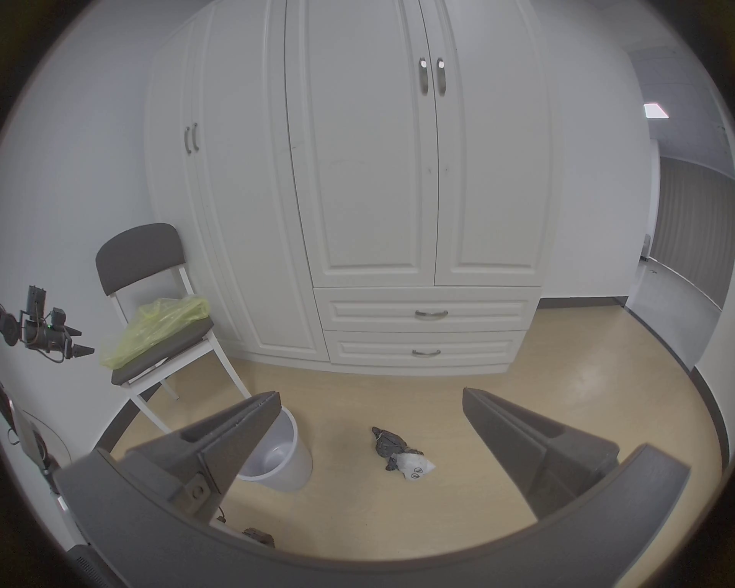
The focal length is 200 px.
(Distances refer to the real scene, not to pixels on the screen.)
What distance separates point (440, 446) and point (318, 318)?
626mm

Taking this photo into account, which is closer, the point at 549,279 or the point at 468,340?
the point at 468,340

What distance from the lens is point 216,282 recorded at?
715 millimetres

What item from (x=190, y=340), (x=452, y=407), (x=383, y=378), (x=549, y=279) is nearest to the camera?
(x=190, y=340)

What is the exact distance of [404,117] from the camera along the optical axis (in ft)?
1.29

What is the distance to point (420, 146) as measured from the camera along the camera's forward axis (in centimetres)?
42.4

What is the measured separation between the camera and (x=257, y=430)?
6.6cm

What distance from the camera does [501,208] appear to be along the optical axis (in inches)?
18.23

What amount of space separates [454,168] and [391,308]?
1.504ft

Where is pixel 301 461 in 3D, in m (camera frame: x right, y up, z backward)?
(-0.175, -0.448, -0.418)

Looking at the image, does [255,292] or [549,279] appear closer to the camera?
[255,292]

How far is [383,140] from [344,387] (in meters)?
0.89

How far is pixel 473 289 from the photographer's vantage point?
586 mm

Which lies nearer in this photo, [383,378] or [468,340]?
[468,340]

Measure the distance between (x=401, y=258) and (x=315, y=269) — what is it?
27.5cm

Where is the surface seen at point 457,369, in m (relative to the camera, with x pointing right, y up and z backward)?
(0.386, -0.318, -0.770)

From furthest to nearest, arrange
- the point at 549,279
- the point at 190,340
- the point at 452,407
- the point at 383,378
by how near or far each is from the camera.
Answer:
the point at 549,279
the point at 383,378
the point at 452,407
the point at 190,340

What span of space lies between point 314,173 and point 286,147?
0.391ft

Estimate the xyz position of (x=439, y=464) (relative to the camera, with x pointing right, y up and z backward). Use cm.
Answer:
(23.1, -53.9, -48.6)

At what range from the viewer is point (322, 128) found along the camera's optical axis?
424 millimetres

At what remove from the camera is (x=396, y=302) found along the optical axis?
64.7cm

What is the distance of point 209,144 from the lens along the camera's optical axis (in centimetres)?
44.9

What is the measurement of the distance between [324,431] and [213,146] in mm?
1063
